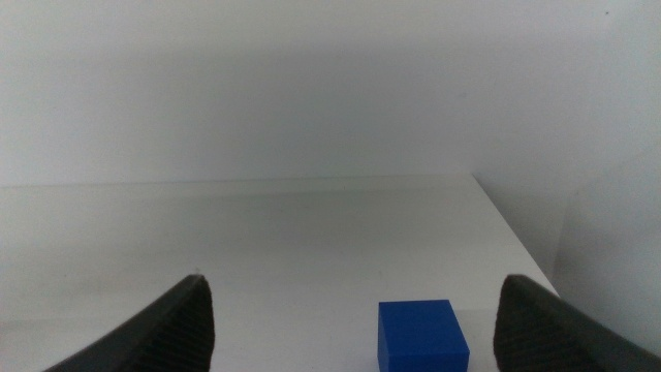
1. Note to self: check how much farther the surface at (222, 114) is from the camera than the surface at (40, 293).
0.182 m
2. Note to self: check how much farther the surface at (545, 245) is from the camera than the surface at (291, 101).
0.105 m
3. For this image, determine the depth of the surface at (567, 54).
0.589 m
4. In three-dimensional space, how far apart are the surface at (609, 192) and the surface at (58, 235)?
0.661 m
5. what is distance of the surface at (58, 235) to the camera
0.530 m
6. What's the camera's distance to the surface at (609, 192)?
0.585 m
